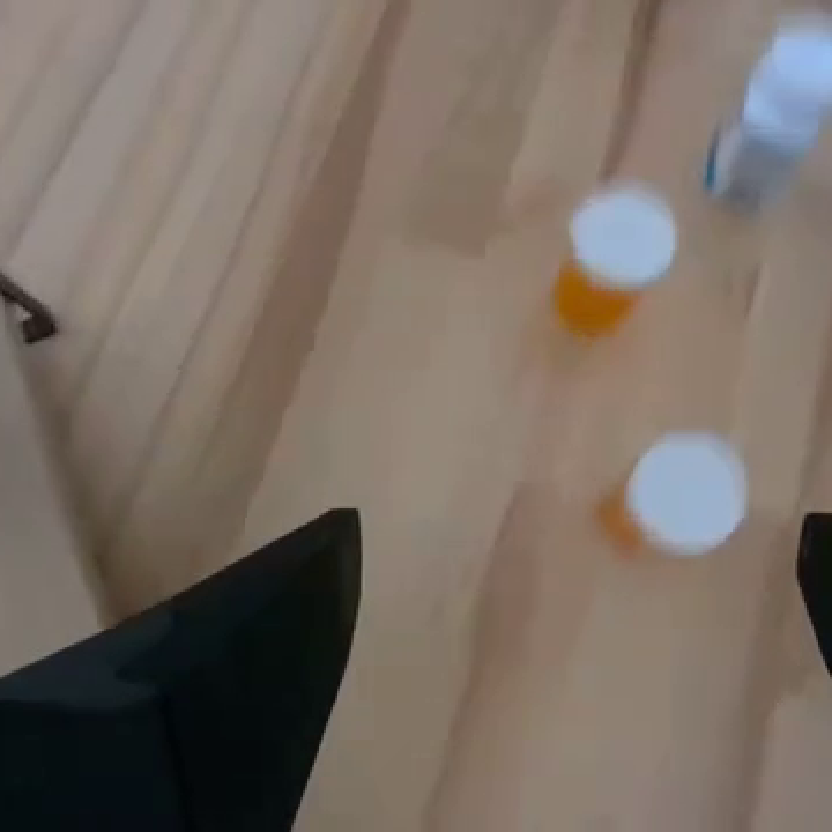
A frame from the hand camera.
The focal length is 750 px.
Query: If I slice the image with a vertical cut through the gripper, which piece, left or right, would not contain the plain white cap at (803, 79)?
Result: left
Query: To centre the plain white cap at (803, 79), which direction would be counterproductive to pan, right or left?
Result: left
